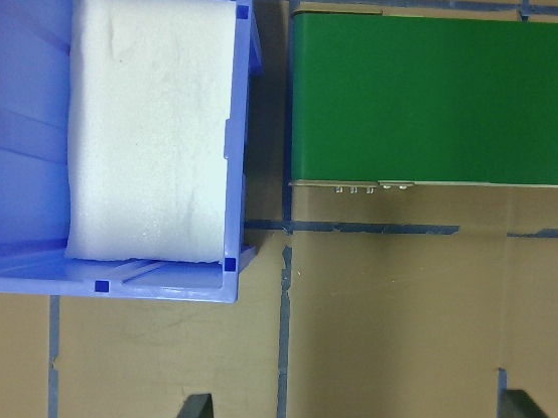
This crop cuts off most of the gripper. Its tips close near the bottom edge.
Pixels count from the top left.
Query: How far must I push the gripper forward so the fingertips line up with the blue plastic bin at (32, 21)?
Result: 25.3 centimeters
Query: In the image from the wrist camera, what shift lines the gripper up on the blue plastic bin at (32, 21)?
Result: Left by 25.2 centimeters, up by 21.0 centimeters
